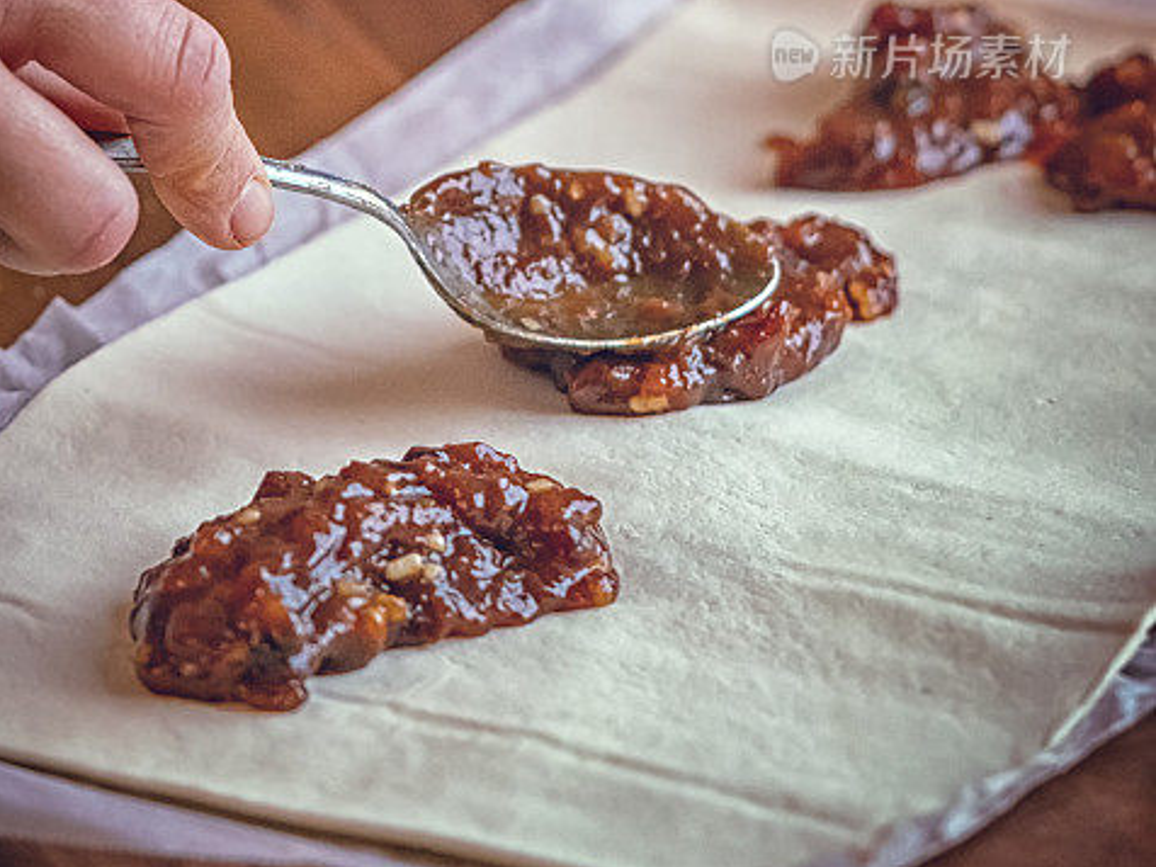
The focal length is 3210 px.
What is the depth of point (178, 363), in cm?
60.1
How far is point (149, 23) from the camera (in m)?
0.52
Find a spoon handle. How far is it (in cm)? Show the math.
Position in the image: (285, 183)
Edge pixels: (95, 139), (399, 212)
Span in the image = √((399 − 95)² + (212 − 139)²) = 313 px
Actual span ≈ 5.4 cm
Distance from the camera = focal length × actual span / span in the image = 3210 × 5.4 / 313 = 55.4 cm
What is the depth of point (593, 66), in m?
0.70
